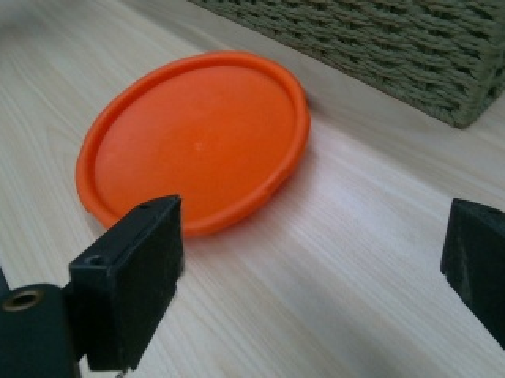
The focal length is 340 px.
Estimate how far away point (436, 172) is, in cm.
18.8
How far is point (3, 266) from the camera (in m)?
0.21
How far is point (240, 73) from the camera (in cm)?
24.4
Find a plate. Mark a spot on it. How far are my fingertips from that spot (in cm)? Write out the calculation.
Where the fingertips would meet: pixel (305, 208), depth ≈ 11.2 cm
Plate: pixel (196, 142), depth ≈ 22.8 cm
Ahead = object depth - fingertip depth = 22.8 - 11.2 = 11.6 cm
Right of the fingertips ≈ -6.3 cm
Down from the fingertips ≈ -3.7 cm
Distance = sqrt(ahead^2 + right^2 + down^2) = sqrt(11.6^2 + (-6.3)^2 + (-3.7)^2) = 13.7 cm
